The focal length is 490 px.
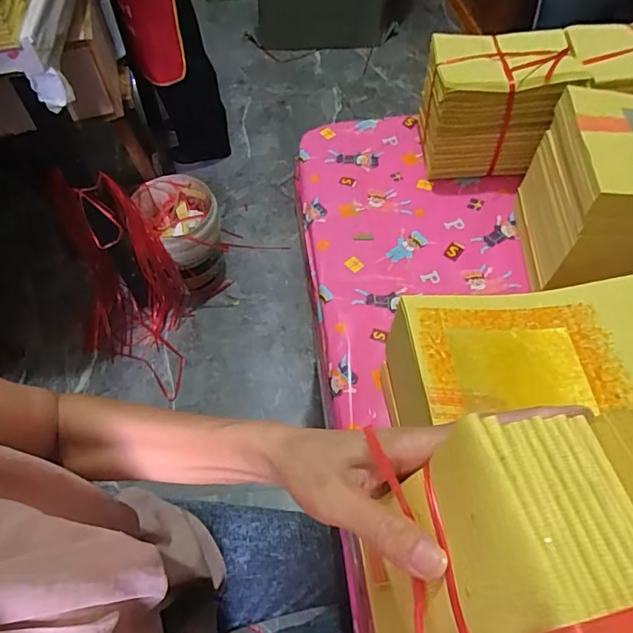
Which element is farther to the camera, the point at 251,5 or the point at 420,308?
the point at 251,5

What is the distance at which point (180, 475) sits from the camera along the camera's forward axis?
334mm

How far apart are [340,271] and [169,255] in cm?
82.1

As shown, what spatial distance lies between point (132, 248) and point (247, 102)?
3.085ft

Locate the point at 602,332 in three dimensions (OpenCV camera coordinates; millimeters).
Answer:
(241, 13, 441)

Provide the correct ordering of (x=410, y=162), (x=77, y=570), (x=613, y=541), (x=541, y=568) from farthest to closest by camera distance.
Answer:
1. (x=410, y=162)
2. (x=77, y=570)
3. (x=613, y=541)
4. (x=541, y=568)

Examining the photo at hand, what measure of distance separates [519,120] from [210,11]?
1.977 metres

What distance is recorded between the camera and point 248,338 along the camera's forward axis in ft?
4.681

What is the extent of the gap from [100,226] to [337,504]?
1.078 m

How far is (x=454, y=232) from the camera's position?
0.645 metres

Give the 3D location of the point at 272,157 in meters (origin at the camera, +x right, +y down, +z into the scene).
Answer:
(-0.164, -0.572, 1.769)

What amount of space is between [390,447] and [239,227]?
4.732 feet

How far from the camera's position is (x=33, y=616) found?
0.216 m

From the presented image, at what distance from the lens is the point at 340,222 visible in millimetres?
656

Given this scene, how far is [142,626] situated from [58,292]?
1454mm

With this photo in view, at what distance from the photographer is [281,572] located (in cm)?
62.0

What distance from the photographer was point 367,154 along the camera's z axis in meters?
0.713

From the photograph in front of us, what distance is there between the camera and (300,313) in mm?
1432

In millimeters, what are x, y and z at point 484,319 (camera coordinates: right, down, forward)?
(146, 2, 448)

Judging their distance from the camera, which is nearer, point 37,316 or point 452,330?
point 452,330

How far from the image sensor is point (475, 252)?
62.8 centimetres

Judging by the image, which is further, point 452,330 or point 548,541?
point 452,330

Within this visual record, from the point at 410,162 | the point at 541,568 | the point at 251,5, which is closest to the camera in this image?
the point at 541,568
